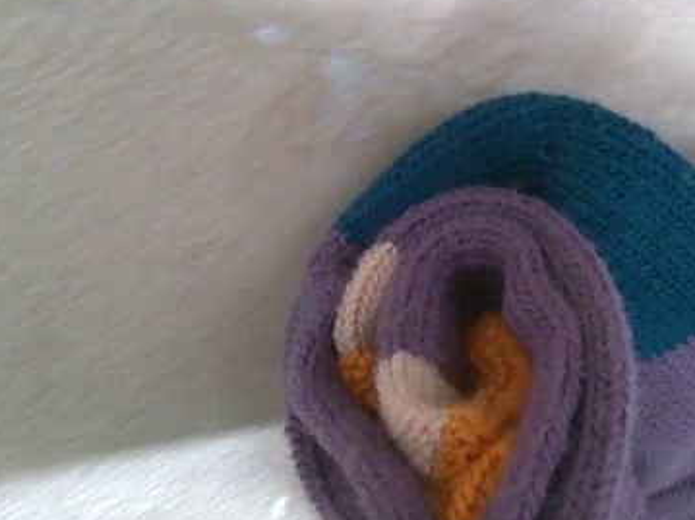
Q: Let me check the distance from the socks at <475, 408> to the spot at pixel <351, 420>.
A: 1.3 cm.
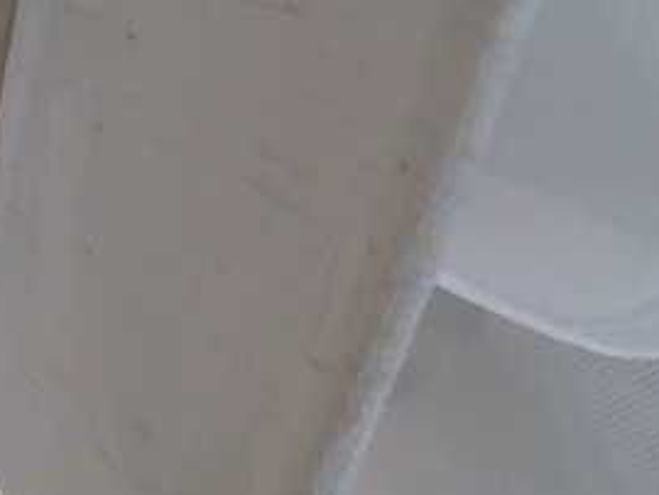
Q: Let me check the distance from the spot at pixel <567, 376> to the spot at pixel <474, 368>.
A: 1.7 cm.
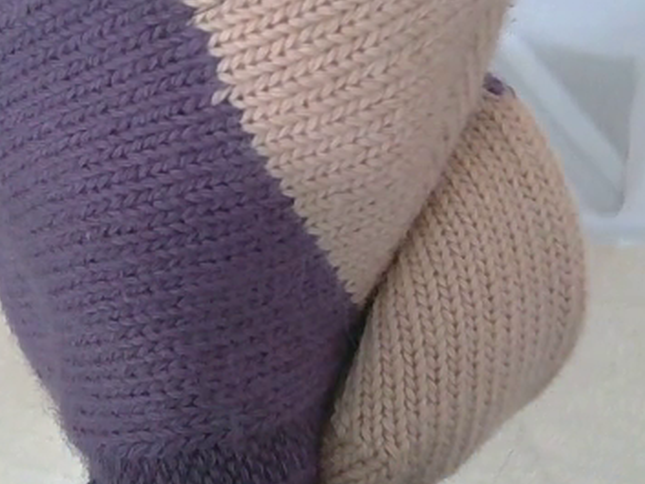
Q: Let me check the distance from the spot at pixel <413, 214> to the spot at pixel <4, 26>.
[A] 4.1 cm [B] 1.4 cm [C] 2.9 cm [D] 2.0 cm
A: [A]
